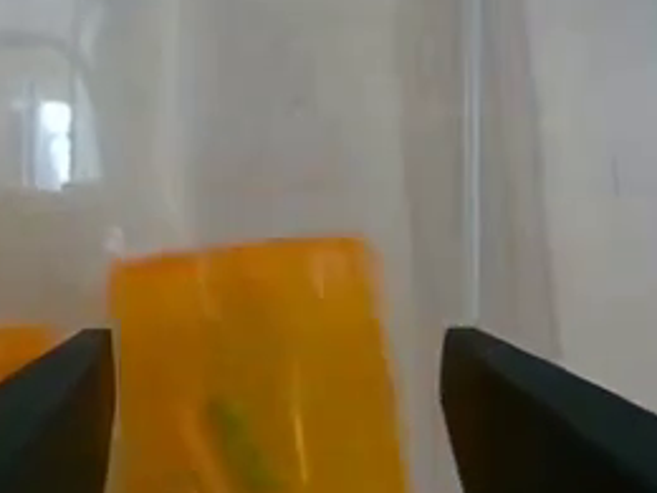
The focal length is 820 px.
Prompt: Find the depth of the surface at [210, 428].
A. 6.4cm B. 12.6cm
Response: B

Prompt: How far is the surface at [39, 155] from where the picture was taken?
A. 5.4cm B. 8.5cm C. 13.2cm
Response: C

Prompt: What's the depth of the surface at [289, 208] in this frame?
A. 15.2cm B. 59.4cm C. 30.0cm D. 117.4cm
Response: A

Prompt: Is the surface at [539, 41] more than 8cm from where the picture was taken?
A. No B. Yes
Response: B

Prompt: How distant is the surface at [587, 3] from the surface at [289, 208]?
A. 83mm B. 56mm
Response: A

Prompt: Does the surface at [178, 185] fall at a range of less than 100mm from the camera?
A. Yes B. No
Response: B

